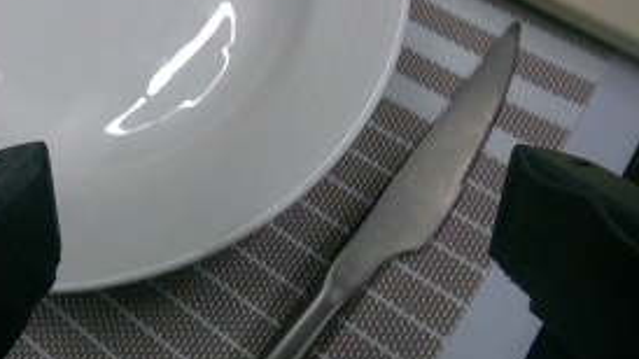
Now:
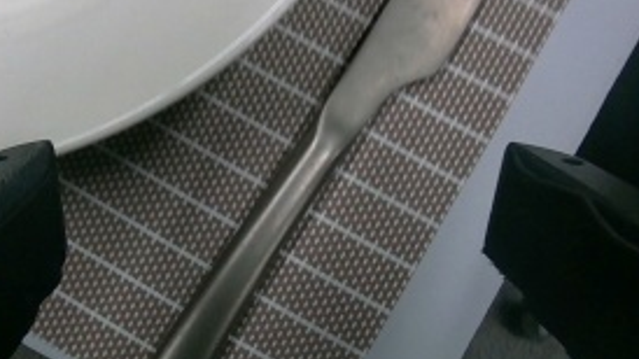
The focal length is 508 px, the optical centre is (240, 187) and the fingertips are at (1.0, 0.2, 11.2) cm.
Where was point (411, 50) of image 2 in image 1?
[403, 227]
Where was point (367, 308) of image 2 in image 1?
out of view
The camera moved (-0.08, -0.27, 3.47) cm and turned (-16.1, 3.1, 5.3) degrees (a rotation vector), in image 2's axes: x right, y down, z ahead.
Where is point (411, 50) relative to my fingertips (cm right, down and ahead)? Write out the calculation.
Same point in image 1: (403, 227)
Lens distortion: small
Without the rotation = (403, 227) rotated by (16.1, -3.1, -5.3) degrees = (373, 69)
Shift in x = 373 - 411 = -38 px
Pixels from centre = 373 - 240 = 133 px
Depth = (focal length · move right - pixels from centre · move ahead) / shift = (508 · (-0.08) - 133 · 3.47) / (-38) = (-40.64 - 461.51) / (-38) = -502.15 / (-38) = 13.2 cm
Right of the camera = (x - centre x) · depth / focal length = (411 - 240) · 13.2 / 508 = 4.4 cm
Down from the camera = (y - centre y) · depth / focal length = (50 - 187) · 13.2 / 508 = -3.6 cm
From the fingertips = (right, down, depth) - fingertips = (4.4, -3.6, 13.2) - (1.0, 0.2, 11.2) = (3.4, -3.8, 2.0) cm
Between the fingers? no
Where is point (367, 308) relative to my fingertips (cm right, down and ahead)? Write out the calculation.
Same point in image 1: out of view, so can't triangulate
Depth by eye ≈ 13.0 cm
Right of the camera = (x - centre x) · depth / focal length = (367 - 240) · 13.0 / 508 = 3.2 cm
Down from the camera = (y - centre y) · depth / focal length = (308 - 187) · 13.0 / 508 = 3.1 cm
From the fingertips = (right, down, depth) - fingertips = (3.2, 3.1, 13.0) - (1.0, 0.2, 11.2) = (2.2, 2.9, 1.8) cm
Between the fingers? no
